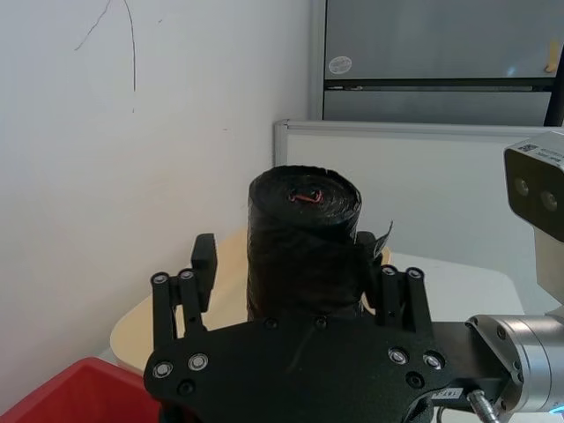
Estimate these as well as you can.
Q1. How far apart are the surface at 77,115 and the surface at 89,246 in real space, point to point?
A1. Roughly 150 millimetres.

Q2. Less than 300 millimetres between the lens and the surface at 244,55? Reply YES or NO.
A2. NO.

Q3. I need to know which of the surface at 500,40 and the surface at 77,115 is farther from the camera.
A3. The surface at 500,40.

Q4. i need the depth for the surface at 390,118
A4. Roughly 999 millimetres.

